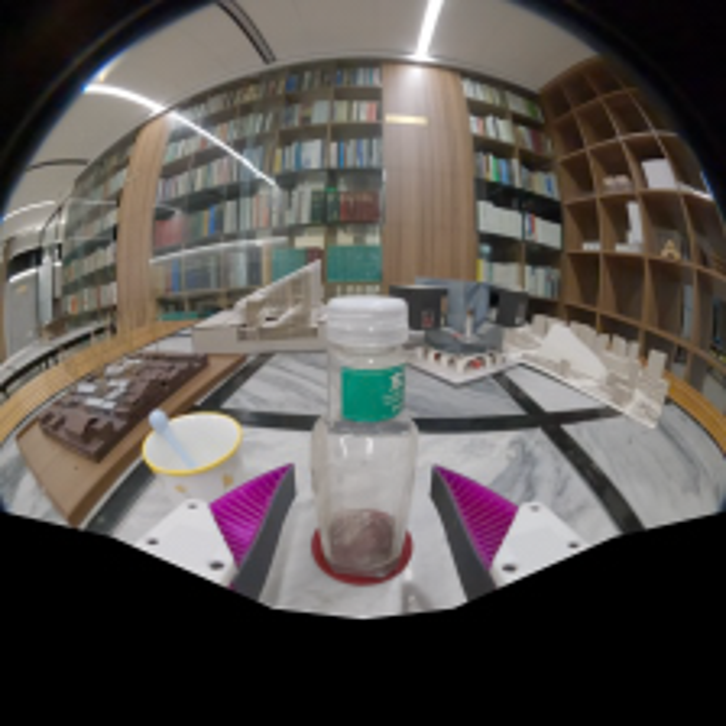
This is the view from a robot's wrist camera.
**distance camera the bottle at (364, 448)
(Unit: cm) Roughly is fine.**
Roughly 14 cm.

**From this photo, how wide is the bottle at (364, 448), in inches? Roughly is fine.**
Roughly 2 in.

